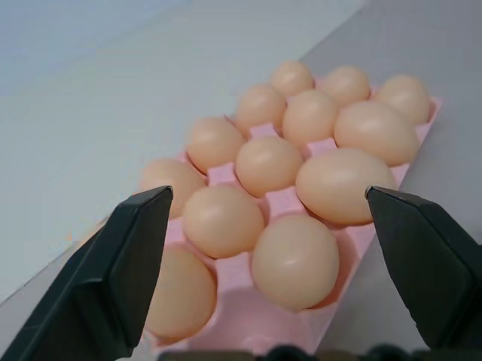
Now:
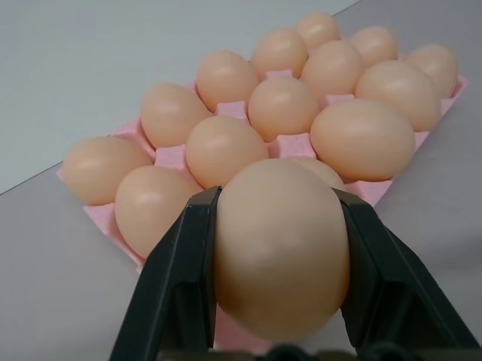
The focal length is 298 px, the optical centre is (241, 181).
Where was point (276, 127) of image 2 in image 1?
[263, 185]
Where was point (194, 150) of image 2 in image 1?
[190, 222]
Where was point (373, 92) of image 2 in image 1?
[349, 134]
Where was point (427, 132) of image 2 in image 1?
[407, 164]
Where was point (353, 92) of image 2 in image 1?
[332, 134]
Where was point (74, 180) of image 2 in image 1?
hidden
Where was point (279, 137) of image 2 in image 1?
[267, 194]
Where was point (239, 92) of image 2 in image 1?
[226, 154]
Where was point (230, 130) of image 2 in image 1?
[220, 199]
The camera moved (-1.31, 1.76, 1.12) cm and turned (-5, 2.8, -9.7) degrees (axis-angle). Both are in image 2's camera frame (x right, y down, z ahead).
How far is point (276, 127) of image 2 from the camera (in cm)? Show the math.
In image 1: (263, 185)
Lens distortion: small
With the camera's turn undone = (263, 185) rotated by (5, -2.8, 9.7) degrees = (250, 162)
Disparity in y = 162 − 127 = 35 px
Pixels from centre = 162 − 181 = -19 px
Depth = (focal length × move down − pixels from centre × move ahead) / disparity = (298 × 1.76 − (-19) × 1.12) / 35 = (524.48 − (-21.28)) / 35 = 545.76 / 35 = 15.6 cm
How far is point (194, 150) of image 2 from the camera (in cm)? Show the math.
In image 1: (190, 222)
Lens distortion: small
With the camera's turn undone = (190, 222) rotated by (5, -2.8, 9.7) degrees = (171, 186)
Disparity in y = 186 − 150 = 36 px
Pixels from centre = 186 − 181 = 5 px
Depth = (focal length × move down − pixels from centre × move ahead) / disparity = (298 × 1.76 − 5 × 1.12) / 36 = (524.48 − 5.6) / 36 = 518.88 / 36 = 14.4 cm
